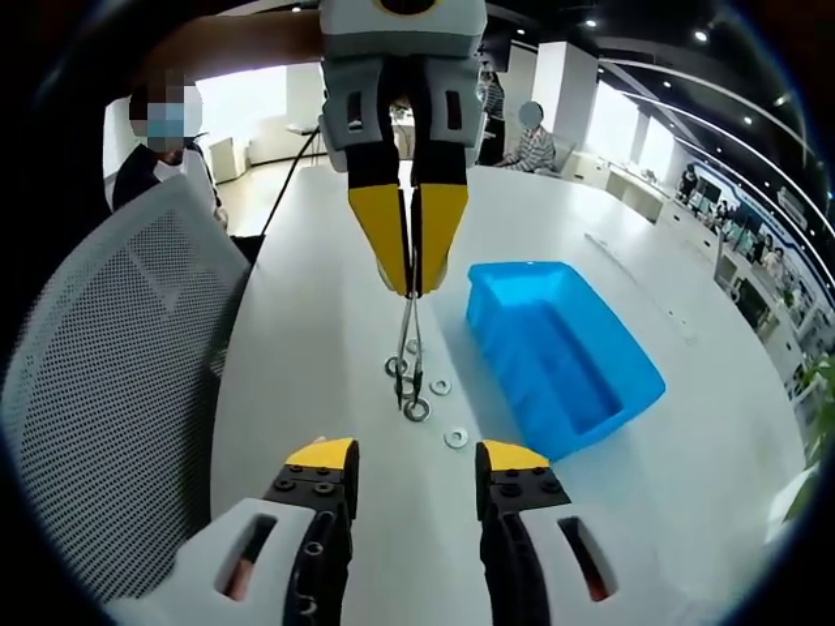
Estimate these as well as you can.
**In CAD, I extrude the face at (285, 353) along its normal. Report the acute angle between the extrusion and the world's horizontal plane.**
Approximately 90°

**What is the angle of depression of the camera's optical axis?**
Approximately 44°

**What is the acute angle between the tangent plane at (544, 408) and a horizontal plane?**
Approximately 90°

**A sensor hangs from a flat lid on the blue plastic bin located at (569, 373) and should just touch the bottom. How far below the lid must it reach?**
Approximately 5cm

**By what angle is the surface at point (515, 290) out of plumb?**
Approximately 7°

